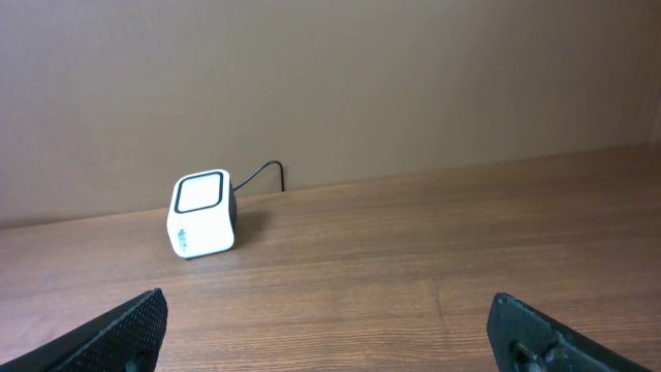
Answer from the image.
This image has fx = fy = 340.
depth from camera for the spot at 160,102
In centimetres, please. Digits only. 59
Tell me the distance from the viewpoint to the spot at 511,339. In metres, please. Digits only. 0.08
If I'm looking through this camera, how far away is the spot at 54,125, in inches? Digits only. 24
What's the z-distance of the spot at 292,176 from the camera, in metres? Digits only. 0.65
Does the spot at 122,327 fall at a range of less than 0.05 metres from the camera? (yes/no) No.
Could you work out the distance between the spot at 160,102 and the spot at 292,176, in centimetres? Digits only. 27
